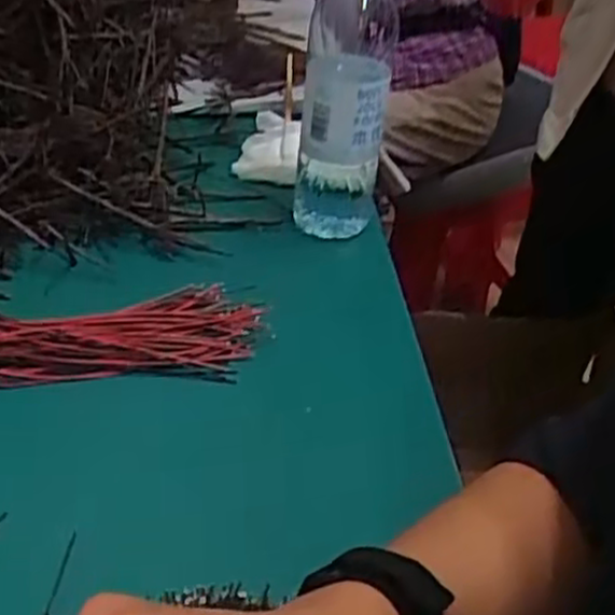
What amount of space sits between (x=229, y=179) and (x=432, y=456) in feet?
1.124

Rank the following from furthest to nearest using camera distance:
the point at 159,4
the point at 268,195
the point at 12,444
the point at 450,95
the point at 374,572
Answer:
the point at 450,95 → the point at 159,4 → the point at 268,195 → the point at 12,444 → the point at 374,572

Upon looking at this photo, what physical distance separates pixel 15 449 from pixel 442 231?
1200 mm

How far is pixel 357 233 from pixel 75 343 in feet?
0.913

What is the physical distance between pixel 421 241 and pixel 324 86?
93.8 centimetres

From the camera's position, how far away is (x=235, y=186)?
79.0cm

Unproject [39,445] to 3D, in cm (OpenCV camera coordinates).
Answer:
(-16.3, 8.3, 50.2)

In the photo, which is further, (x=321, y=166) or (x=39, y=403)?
(x=321, y=166)

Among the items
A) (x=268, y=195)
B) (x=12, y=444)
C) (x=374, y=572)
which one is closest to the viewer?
(x=374, y=572)

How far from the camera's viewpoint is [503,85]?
1.556 m

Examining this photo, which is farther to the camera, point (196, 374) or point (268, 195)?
point (268, 195)

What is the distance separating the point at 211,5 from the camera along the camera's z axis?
1136 mm

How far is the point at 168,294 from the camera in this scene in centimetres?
62.7

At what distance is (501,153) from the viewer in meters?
1.579

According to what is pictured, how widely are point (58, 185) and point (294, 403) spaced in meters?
0.282

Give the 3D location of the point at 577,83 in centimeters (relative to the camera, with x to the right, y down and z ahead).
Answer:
(30.0, -24.7, 99.4)

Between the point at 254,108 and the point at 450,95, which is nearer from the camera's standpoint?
the point at 254,108

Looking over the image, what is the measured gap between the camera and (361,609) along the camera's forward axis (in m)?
0.295

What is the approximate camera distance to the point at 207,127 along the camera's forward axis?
34.30 inches

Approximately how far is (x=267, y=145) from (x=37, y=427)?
1.470 ft

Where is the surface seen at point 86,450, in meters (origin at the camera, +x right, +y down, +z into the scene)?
(-0.136, 0.088, 0.511)

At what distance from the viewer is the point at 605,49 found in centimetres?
97.1

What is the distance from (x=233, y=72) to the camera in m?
1.070
